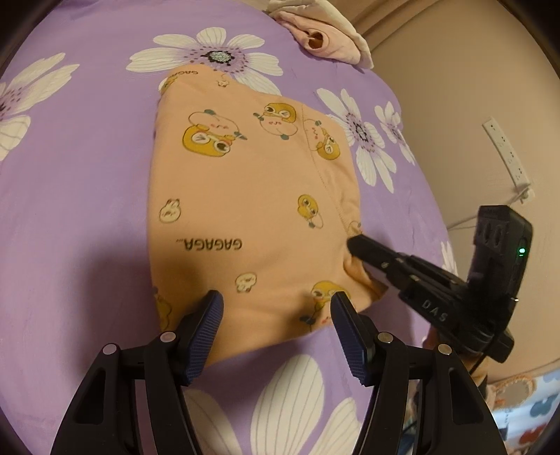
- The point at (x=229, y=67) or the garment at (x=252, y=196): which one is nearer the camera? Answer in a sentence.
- Of the point at (x=229, y=67) and the garment at (x=252, y=196), the shallower in depth is the garment at (x=252, y=196).
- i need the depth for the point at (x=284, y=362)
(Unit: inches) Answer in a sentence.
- The distance from the camera to the point at (x=284, y=362) is 5in.
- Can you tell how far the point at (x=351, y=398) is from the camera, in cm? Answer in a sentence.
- The distance between the lens and the point at (x=351, y=398) is 15cm.
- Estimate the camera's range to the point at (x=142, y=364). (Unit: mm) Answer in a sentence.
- The range from the camera to the point at (x=142, y=364) is 61mm.
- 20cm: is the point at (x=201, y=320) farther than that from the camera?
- no
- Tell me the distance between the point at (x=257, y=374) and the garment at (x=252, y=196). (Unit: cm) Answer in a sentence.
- A string stretched from the point at (x=257, y=374) to the garment at (x=252, y=196) would measure 11cm.
